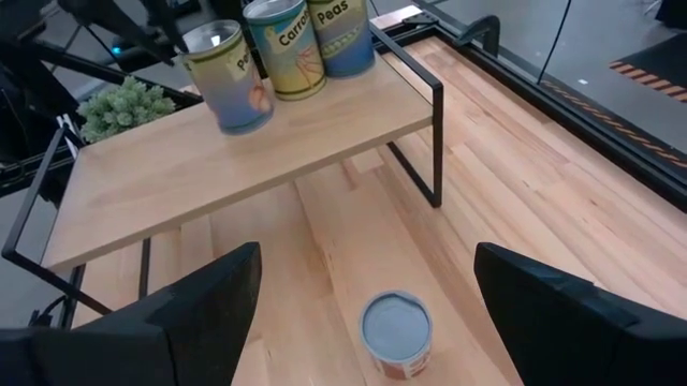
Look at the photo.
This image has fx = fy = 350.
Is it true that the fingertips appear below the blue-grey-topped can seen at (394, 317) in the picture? no
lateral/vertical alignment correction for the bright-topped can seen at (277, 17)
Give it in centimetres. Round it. left 7 and up 10
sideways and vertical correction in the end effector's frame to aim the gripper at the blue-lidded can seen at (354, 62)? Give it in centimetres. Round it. right 1 and up 6
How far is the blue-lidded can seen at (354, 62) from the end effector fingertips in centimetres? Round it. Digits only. 35
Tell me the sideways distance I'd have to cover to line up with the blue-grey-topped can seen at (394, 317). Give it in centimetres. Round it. right 4
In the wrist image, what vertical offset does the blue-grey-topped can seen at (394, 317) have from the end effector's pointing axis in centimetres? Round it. down 16
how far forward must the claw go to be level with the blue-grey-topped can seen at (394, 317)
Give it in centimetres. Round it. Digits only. 16
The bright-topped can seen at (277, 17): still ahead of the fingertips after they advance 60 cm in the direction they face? no
